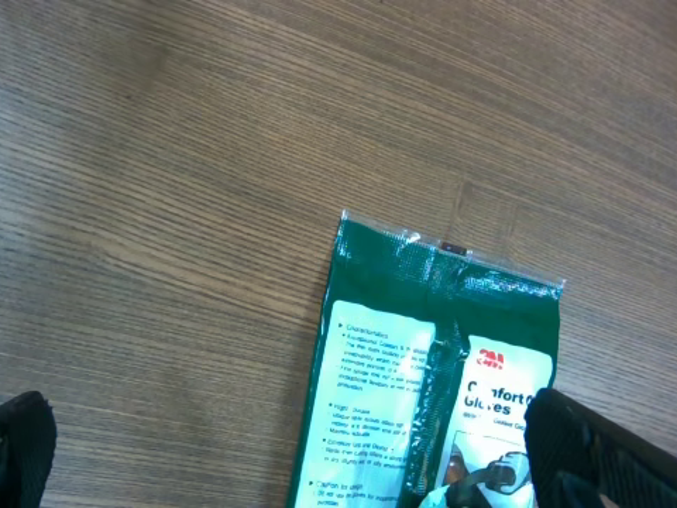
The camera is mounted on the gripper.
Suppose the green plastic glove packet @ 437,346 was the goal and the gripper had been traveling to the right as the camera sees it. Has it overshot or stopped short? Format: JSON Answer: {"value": "stopped short"}
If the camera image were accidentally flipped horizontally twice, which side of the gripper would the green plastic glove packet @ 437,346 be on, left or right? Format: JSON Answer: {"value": "right"}
